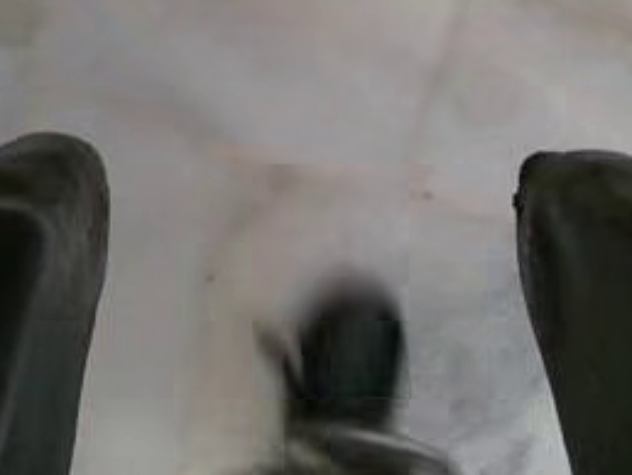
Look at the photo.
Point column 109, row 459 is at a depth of 27.1 inches.
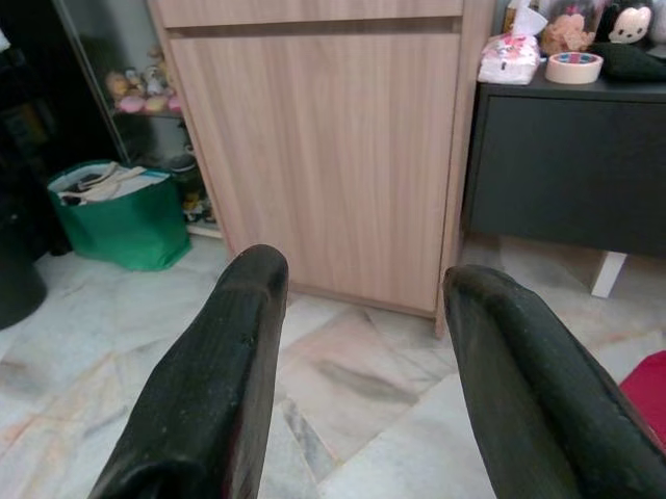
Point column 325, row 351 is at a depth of 40.2 inches.
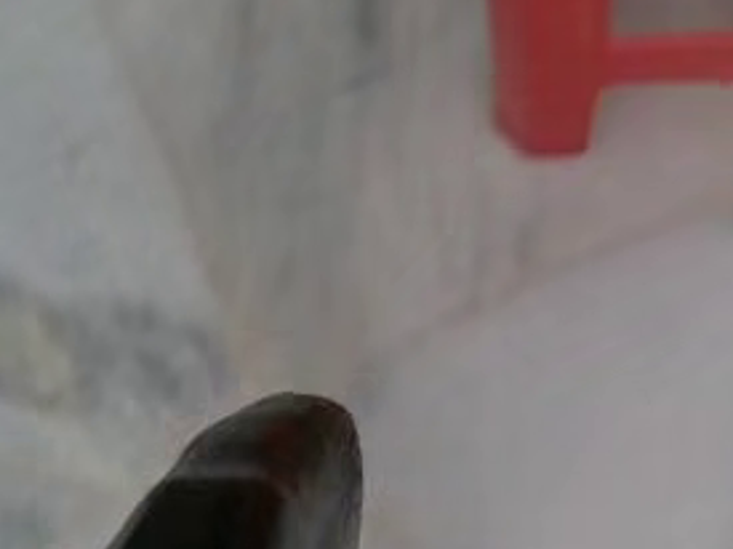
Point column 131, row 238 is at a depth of 29.0 inches.
